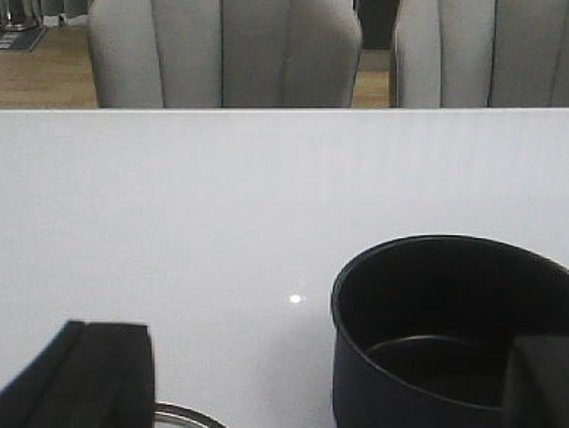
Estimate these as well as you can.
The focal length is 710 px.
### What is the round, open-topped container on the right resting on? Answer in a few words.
a white table

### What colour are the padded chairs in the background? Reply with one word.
Grey

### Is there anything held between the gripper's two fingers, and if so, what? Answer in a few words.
nothing clearly held between them

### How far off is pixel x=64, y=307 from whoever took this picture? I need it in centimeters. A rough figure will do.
55 cm

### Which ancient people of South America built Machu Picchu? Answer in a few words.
the Inca

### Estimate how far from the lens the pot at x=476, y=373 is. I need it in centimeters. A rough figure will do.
50 cm

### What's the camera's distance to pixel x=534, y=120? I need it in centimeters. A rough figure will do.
92 cm

